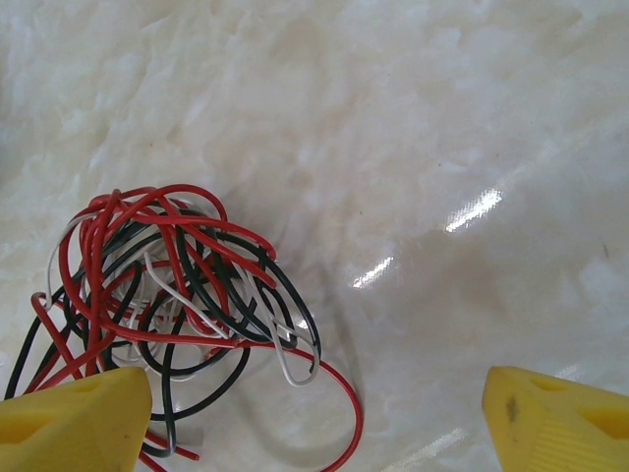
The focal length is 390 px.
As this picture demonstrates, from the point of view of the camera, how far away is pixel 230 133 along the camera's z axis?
206 mm

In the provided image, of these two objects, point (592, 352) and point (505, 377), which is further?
point (592, 352)

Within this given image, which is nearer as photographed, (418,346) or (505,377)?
(505,377)

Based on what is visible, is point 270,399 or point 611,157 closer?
point 611,157

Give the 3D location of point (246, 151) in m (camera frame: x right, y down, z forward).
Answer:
(-0.036, -0.046, 0.204)

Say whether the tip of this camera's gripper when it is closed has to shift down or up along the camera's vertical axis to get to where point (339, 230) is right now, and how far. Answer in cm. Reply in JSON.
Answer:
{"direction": "up", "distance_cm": 4.0}

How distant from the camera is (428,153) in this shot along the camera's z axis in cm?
18.0

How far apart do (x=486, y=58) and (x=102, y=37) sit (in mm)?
216

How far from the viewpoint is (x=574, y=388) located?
0.252ft

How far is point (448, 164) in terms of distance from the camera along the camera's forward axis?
17.7cm

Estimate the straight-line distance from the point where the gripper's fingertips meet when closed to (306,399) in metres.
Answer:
0.11

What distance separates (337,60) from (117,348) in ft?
0.65

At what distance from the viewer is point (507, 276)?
0.17 m

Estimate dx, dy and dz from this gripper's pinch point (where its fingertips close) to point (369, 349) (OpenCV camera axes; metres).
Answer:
(0.025, 0.017, 0.090)

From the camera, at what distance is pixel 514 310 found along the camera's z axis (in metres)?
0.17

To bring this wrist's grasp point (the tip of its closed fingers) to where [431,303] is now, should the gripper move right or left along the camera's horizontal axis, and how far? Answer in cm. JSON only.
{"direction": "right", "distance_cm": 5.3}

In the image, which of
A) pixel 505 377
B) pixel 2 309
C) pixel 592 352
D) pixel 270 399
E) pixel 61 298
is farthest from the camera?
pixel 2 309

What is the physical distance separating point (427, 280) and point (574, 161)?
0.08m

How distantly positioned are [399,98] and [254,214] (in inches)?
3.61

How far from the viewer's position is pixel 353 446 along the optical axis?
0.18 meters

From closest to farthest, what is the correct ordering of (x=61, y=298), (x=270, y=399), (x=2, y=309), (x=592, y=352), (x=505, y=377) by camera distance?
(x=505, y=377)
(x=592, y=352)
(x=270, y=399)
(x=61, y=298)
(x=2, y=309)

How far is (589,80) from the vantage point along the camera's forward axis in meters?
0.16

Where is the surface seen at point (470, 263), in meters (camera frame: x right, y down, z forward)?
(0.070, 0.010, 0.173)

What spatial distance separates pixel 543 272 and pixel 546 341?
0.097 ft

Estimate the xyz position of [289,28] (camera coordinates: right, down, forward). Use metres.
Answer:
(-0.013, -0.110, 0.200)

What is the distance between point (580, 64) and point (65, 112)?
27.7 centimetres

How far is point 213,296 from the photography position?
19.5 cm
